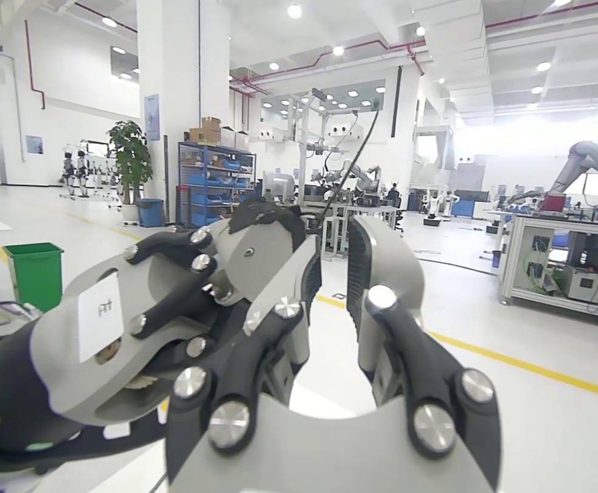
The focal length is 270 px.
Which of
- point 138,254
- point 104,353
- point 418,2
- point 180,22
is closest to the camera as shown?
point 104,353

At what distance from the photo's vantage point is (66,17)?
6.17 m

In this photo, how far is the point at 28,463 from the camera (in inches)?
5.35

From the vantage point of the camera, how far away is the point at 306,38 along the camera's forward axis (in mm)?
5527

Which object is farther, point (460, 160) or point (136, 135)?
point (460, 160)

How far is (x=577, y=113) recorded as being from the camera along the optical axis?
4950 millimetres

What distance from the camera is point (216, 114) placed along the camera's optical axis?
470.7cm

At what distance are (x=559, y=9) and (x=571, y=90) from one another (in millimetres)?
2199

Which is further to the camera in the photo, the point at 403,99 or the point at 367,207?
the point at 403,99

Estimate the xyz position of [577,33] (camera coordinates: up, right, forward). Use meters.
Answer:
(3.594, 4.683, 3.791)

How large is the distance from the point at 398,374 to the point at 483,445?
22mm

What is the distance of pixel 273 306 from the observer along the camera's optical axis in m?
0.09

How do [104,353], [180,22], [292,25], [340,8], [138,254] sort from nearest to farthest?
[104,353], [138,254], [180,22], [340,8], [292,25]

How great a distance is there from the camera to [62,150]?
21.672ft

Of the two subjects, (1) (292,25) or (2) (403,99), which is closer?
(1) (292,25)

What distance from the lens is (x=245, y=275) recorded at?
127 mm

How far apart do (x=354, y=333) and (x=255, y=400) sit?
7.046 ft

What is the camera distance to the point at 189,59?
4320mm

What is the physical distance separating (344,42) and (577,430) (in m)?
7.00

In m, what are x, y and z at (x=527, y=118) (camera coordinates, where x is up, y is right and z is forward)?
(3.006, 5.350, 5.502)

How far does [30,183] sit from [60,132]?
124.3 centimetres

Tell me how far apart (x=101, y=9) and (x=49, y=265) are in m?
6.50

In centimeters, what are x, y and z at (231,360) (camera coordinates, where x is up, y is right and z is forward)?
(-3.0, -1.7, 7.5)
